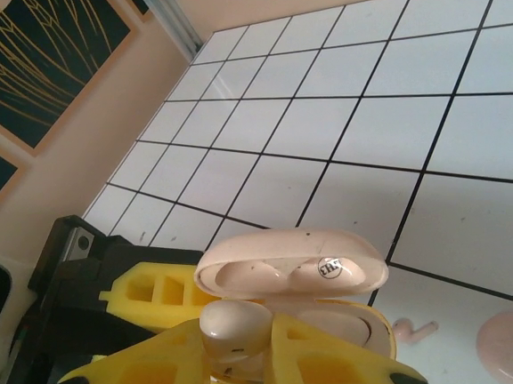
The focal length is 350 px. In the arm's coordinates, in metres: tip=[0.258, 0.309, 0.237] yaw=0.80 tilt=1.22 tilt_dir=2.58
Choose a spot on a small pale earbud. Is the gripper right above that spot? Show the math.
Small pale earbud: pixel (234, 326)
Spot straight below the gripper: (235, 340)
Offset right in the picture ≈ 0.008 m
Offset up in the picture ≈ -0.002 m
Picture right, in the arm's axes = (cos(yaw), sin(yaw)) = (cos(0.80), sin(0.80)) = (0.697, 0.717)
Picture up, in the arm's axes = (-sin(yaw), cos(yaw)) = (-0.717, 0.697)
Move = offset right × picture right + offset up × picture up = 0.008 × (0.697, 0.717) + (-0.002) × (-0.717, 0.697) = (0.007, 0.004) m
New position = tip + move = (0.258, 0.309) + (0.007, 0.004) = (0.265, 0.313) m
Length of the move = √(0.007² + 0.004²) = 0.008 m
Lined up (within 0.02 m)? 0.008 < 0.02, so yes
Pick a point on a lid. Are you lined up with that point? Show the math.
Lid: pixel (312, 264)
Spot straight below the gripper: (235, 340)
Offset right in the picture ≈ 0.023 m
Offset up in the picture ≈ 0.018 m
Picture right, in the arm's axes = (cos(yaw), sin(yaw)) = (cos(0.80), sin(0.80)) = (0.697, 0.717)
Picture up, in the arm's axes = (-sin(yaw), cos(yaw)) = (-0.717, 0.697)
Move = offset right × picture right + offset up × picture up = 0.023 × (0.697, 0.717) + 0.018 × (-0.717, 0.697) = (0.003, 0.029) m
New position = tip + move = (0.258, 0.309) + (0.003, 0.029) = (0.261, 0.338) m
Length of the move = √(0.003² + 0.029²) = 0.029 m
Lined up (within 0.02 m)? 0.029 ≥ 0.02, so no
